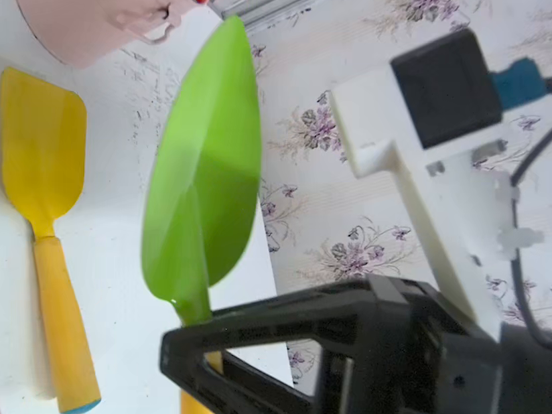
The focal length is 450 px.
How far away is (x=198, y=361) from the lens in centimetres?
16.9

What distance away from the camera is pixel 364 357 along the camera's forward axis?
0.464ft

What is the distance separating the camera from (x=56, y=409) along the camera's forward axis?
0.261 meters

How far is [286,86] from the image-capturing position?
0.796 m

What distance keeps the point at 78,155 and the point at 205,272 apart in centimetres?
18.0

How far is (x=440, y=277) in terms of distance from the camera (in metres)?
0.155

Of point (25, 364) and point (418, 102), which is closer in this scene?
point (418, 102)

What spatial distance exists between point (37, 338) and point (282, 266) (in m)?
0.546

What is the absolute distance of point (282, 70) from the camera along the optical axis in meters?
0.798

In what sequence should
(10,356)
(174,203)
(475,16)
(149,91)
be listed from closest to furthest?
1. (174,203)
2. (10,356)
3. (149,91)
4. (475,16)

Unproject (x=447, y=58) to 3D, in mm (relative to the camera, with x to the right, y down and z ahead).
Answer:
(52, -43, 154)

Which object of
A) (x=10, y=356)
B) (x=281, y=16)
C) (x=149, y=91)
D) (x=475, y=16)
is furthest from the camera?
(x=281, y=16)

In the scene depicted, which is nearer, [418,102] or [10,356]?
[418,102]

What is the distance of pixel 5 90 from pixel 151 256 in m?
0.166

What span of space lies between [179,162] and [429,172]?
84 millimetres

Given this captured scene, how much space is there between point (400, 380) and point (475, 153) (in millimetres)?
71

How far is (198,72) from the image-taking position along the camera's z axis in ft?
0.558

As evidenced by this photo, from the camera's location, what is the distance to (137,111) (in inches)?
16.85

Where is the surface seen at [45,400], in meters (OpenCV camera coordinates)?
(-0.143, 0.113, 0.255)

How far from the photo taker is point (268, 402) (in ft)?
0.523

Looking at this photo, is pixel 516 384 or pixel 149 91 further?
pixel 149 91

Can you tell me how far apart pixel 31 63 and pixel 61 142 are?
6.6 cm

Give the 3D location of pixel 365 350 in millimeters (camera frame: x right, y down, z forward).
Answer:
(26, 41, 142)
